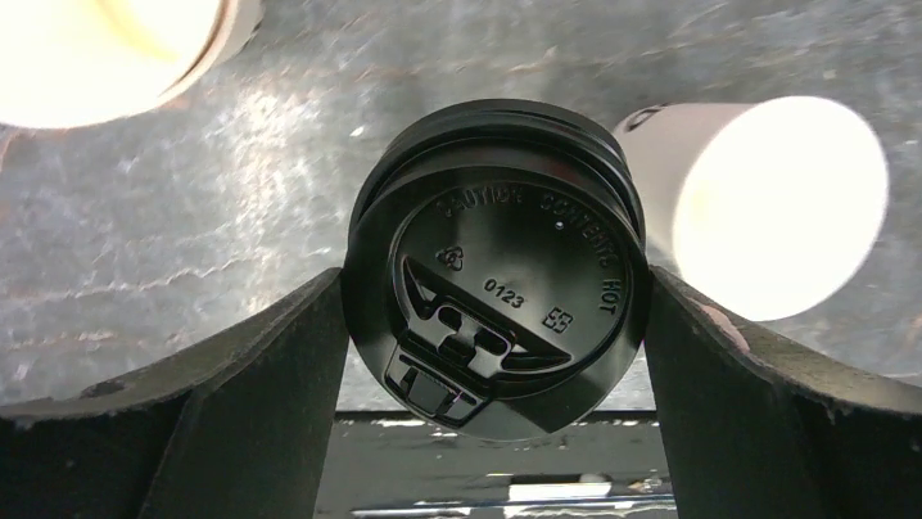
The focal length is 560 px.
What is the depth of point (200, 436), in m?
0.072
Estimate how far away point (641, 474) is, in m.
0.374
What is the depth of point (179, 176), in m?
0.265
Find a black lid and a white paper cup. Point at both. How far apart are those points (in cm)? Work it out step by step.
Black lid: at (495, 274), depth ≈ 13.1 cm
White paper cup: at (759, 177), depth ≈ 20.6 cm
Offset across the image ≈ 10.1 cm
Depth offset = 20.6 - 13.1 = 7.5 cm
Distance = sqrt(offset across the image^2 + depth offset^2) = sqrt(10.1^2 + 7.5^2) = 12.6 cm
